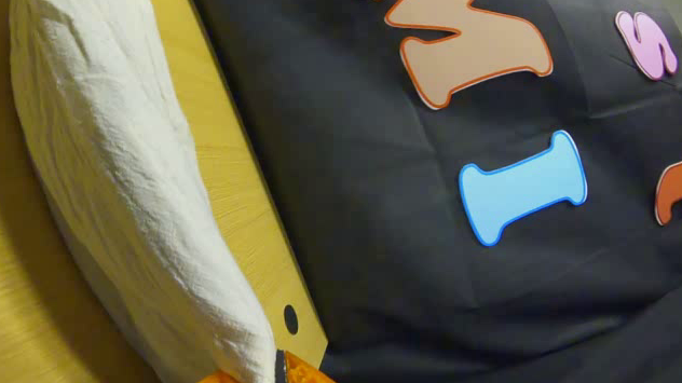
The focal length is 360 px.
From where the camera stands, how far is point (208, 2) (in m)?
0.616

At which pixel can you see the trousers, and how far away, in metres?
[103,138], 0.095 metres

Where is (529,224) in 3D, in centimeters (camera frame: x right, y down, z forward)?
(36.5, 6.4, 59.0)

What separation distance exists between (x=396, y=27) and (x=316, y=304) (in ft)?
2.130

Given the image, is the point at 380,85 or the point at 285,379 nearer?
the point at 285,379

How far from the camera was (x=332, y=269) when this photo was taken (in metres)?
0.660

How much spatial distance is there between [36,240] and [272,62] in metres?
0.611

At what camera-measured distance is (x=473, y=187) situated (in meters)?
0.591

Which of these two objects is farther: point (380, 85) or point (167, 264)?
point (380, 85)

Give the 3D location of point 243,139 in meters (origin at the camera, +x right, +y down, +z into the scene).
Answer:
(-0.184, -0.115, 0.639)

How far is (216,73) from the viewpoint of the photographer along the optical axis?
2.051ft

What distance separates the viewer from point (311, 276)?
68.0cm

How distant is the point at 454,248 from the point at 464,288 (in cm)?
10.0

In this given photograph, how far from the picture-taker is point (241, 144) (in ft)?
2.045

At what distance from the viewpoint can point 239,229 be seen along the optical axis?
48.6 centimetres

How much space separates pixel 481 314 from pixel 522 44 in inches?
23.55

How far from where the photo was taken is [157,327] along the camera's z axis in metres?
0.126
